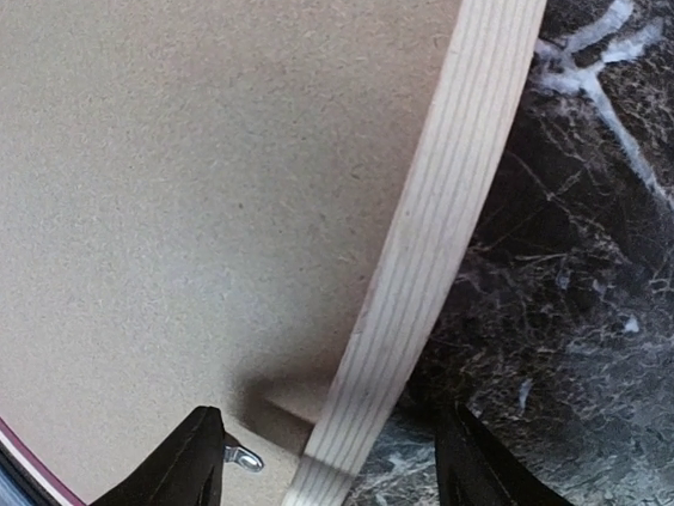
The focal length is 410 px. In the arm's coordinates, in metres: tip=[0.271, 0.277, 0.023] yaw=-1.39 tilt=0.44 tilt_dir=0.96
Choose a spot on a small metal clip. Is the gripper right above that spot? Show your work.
Small metal clip: pixel (239, 455)
Spot straight below the gripper: (330, 427)
Gap right in the image ~ -0.029 m
Gap up in the image ~ -0.019 m
Image right, in the arm's axes = (cos(yaw), sin(yaw)) = (cos(-1.39), sin(-1.39)) = (0.180, -0.984)
Image up, in the arm's axes = (-sin(yaw), cos(yaw)) = (0.984, 0.180)
Move = gap right * image right + gap up * image up = -0.029 * (0.180, -0.984) + (-0.019) * (0.984, 0.180) = (-0.024, 0.025) m
New position = tip + move = (0.271, 0.277) + (-0.024, 0.025) = (0.247, 0.302) m
Length of the move = sqrt((-0.024)**2 + 0.025**2) = 0.035 m
Lined up (within 0.02 m)? 0.035 >= 0.02, so no
